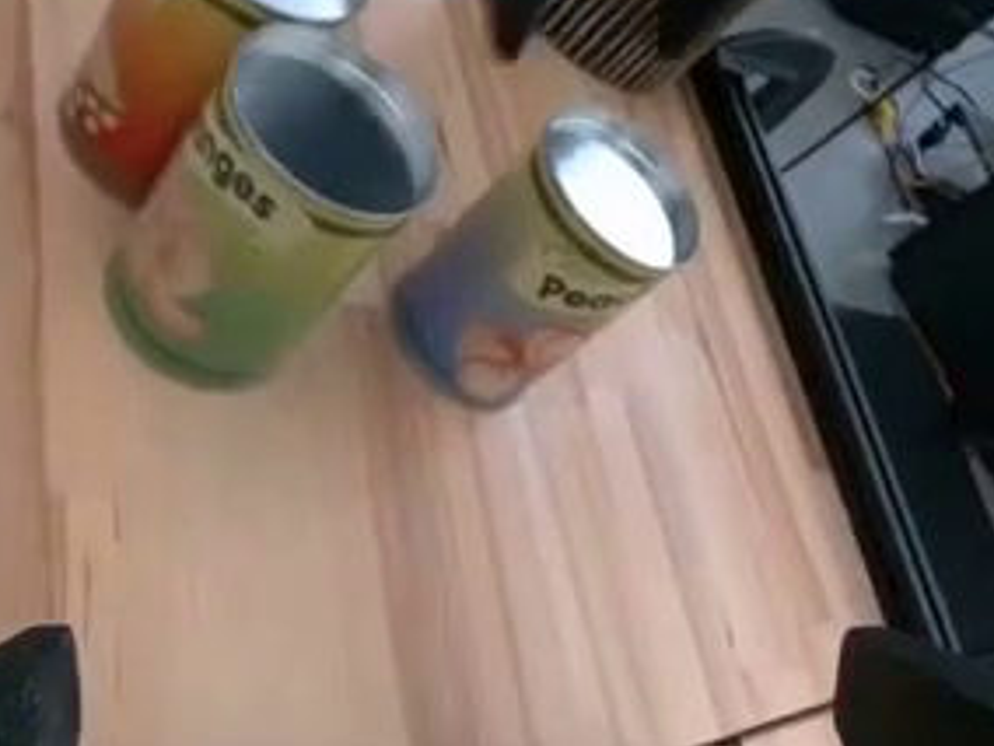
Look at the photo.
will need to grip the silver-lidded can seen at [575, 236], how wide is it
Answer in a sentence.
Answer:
The width of the silver-lidded can seen at [575, 236] is 6.0 cm.
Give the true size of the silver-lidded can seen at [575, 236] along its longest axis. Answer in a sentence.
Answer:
Along its longest axis, the silver-lidded can seen at [575, 236] measures 11.5 cm.
